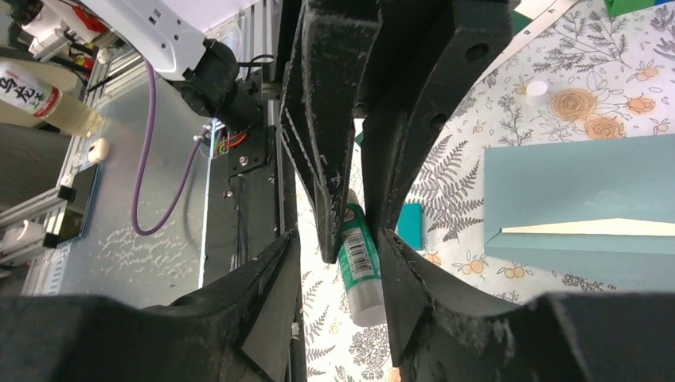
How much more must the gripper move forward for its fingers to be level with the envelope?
124 millimeters.
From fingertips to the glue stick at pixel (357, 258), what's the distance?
16 millimeters.
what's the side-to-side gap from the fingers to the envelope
Right by 225 millimeters.
